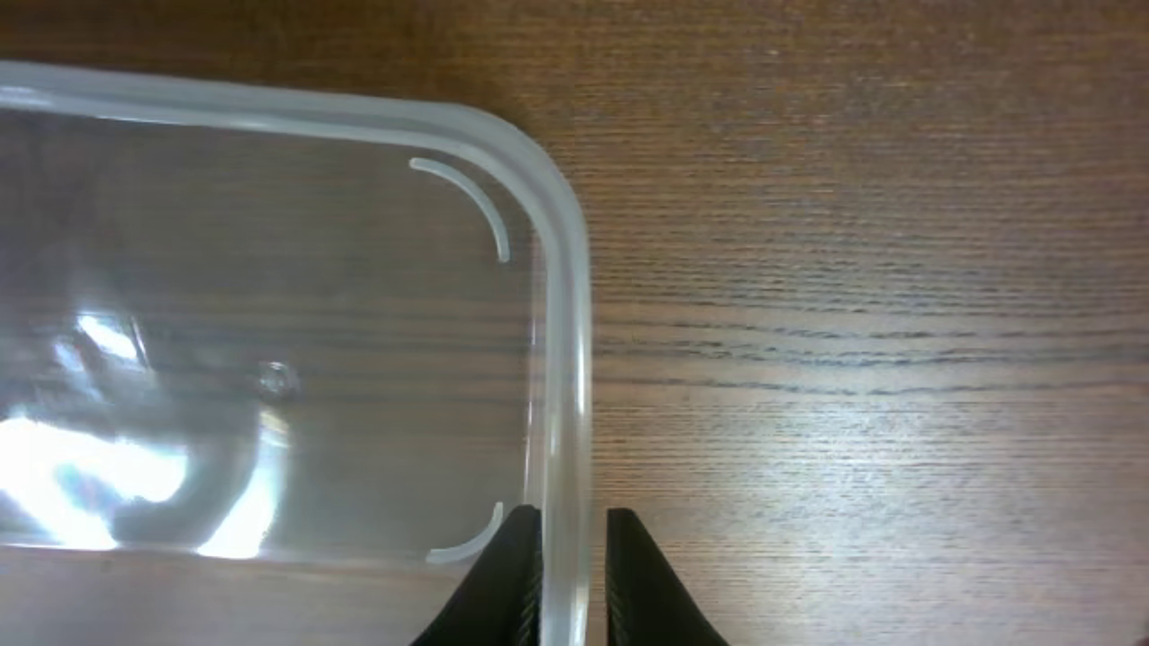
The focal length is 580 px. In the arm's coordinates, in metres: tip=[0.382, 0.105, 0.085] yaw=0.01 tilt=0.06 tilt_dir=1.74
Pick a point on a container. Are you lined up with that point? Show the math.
Container: pixel (297, 286)
Spot straight below the gripper: (573, 324)
Offset right in the image ≈ -0.086 m
Offset up in the image ≈ 0.012 m
Image right, in the arm's axes = (cos(yaw), sin(yaw)) = (cos(0.01), sin(0.01)) = (1.000, 0.010)
Image up, in the arm's axes = (-sin(yaw), cos(yaw)) = (-0.010, 1.000)
Move = offset right × image right + offset up × image up = -0.086 × (1.000, 0.010) + 0.012 × (-0.010, 1.000) = (-0.086, 0.011) m
New position = tip + move = (0.382, 0.105) + (-0.086, 0.011) = (0.296, 0.116) m
Length of the move = √((-0.086)² + 0.011²) = 0.087 m
Lined up (within 0.02 m)? 0.087 ≥ 0.02, so no
